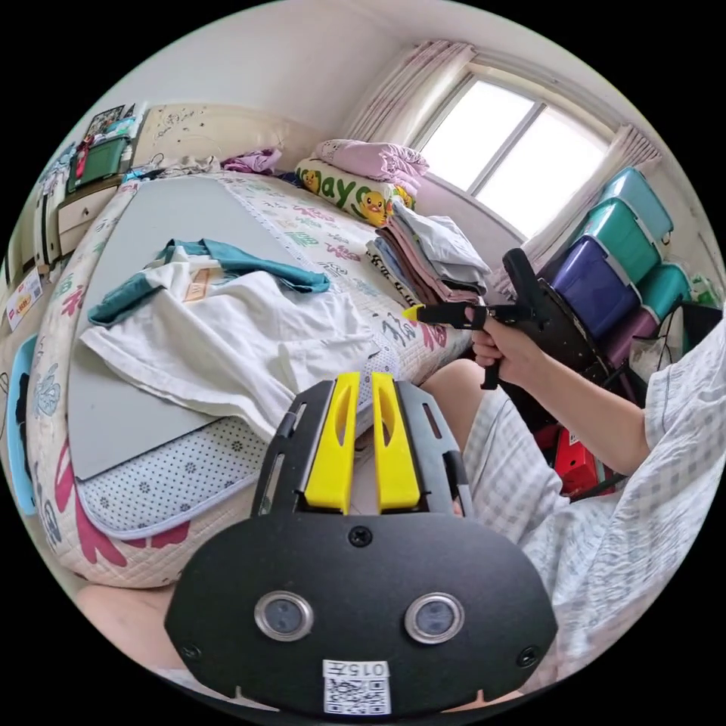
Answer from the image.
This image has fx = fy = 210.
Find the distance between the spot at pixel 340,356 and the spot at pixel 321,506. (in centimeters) 25.8cm.
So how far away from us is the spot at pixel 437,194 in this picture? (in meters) 1.389m.
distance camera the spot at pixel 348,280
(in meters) 0.548m.
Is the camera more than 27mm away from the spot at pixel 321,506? Yes.
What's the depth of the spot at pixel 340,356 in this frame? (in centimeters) 31.0cm.
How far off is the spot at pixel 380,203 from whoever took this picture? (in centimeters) 113.5cm.
